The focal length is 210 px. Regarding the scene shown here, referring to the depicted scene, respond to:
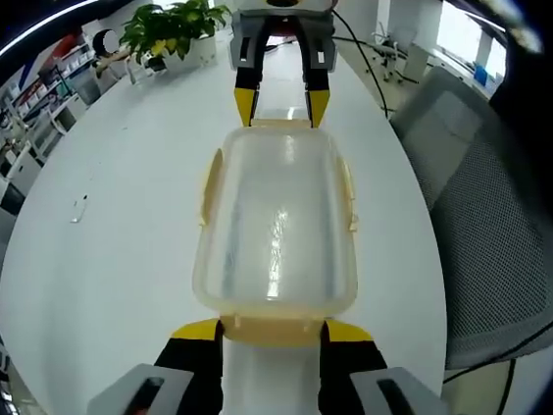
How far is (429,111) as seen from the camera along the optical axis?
275 mm

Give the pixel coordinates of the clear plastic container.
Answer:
(276, 223)

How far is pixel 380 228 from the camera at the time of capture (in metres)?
0.224

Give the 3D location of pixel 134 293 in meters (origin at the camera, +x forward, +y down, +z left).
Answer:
(0.189, 0.099, 0.169)

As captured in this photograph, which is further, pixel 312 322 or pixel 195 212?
pixel 195 212

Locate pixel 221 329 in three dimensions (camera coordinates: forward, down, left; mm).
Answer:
(94, 64, 29)

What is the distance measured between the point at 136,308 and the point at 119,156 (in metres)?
0.323

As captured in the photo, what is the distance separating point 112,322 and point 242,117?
28.6 cm

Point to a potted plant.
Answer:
(174, 22)

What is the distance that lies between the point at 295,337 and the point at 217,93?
0.500 metres

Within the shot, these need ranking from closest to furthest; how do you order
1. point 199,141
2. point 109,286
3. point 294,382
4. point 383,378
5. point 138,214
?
point 383,378 → point 294,382 → point 109,286 → point 138,214 → point 199,141

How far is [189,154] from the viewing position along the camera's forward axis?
1.010 feet

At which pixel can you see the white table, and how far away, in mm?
[110, 256], 215 mm

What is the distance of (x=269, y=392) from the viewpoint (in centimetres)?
13.5

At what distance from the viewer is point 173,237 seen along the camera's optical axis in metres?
0.228

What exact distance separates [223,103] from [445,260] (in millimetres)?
494

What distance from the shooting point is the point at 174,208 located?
0.252 metres

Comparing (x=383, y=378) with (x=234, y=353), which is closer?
(x=383, y=378)

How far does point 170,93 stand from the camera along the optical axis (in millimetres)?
475

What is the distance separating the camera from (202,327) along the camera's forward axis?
8.7cm
